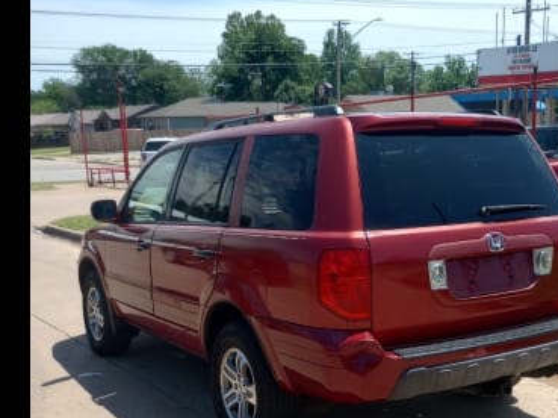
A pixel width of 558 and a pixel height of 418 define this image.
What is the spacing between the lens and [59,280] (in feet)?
36.6

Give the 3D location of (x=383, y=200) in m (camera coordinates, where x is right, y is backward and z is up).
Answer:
(0.51, -3.98, 0.04)

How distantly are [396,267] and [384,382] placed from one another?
55 centimetres

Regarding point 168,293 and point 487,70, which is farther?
point 487,70

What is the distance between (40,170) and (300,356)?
1837 inches

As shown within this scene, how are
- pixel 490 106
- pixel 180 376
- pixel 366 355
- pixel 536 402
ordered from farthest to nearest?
pixel 490 106 > pixel 180 376 > pixel 536 402 > pixel 366 355

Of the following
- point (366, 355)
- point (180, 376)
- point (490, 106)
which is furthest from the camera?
point (490, 106)

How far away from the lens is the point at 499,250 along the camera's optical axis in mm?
4060

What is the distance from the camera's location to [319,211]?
4.00 m

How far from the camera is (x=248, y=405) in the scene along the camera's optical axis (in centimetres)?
451

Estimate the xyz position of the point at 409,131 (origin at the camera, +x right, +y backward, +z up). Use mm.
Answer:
(684, -4282, 411)

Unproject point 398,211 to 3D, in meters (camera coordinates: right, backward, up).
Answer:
(0.59, -3.98, -0.01)

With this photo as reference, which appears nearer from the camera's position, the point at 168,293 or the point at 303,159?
the point at 303,159

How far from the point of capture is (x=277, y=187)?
4.44m

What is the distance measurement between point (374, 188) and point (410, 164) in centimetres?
32

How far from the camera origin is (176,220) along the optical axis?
5511 millimetres

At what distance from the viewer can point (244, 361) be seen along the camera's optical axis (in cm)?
448

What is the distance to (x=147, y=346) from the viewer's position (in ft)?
24.3

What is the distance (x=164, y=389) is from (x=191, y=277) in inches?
50.3

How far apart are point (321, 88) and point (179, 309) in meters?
10.7

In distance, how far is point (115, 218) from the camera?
6630mm

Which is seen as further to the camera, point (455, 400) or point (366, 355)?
point (455, 400)

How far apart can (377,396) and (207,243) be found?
157cm
